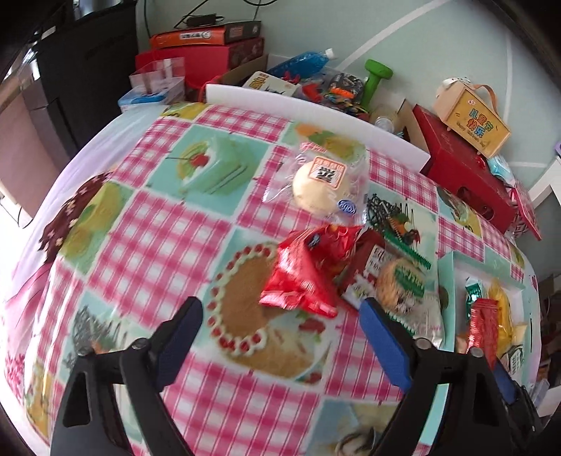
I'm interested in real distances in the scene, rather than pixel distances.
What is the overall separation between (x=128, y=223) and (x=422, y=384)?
26.1cm

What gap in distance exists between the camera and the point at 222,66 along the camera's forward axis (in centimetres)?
34.6

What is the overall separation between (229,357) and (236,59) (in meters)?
0.553

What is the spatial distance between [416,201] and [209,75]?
49.0 cm

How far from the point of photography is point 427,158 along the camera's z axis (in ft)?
0.929

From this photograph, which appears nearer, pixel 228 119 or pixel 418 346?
pixel 418 346

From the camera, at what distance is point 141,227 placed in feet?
0.623

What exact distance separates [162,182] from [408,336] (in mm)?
260

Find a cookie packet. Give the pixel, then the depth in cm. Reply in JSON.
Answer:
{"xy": [400, 284], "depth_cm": 15.5}

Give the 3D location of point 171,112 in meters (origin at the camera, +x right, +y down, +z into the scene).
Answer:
(-0.170, -0.202, 0.263)

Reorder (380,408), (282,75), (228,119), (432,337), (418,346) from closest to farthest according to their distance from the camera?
(418,346) → (380,408) → (432,337) → (228,119) → (282,75)

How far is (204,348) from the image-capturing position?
15.2 cm

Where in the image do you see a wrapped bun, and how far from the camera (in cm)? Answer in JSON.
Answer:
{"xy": [320, 186], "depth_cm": 19.0}

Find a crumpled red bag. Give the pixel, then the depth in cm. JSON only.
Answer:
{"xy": [305, 277], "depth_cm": 14.1}

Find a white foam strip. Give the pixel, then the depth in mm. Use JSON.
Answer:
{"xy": [316, 112], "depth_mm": 292}

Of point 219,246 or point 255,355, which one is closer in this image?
point 255,355

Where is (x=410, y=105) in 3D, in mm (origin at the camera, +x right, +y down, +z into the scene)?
(373, -386, 437)

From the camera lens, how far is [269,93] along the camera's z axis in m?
0.288

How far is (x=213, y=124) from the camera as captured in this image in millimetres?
259

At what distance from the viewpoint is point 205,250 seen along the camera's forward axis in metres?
0.190

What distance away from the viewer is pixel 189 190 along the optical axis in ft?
0.711
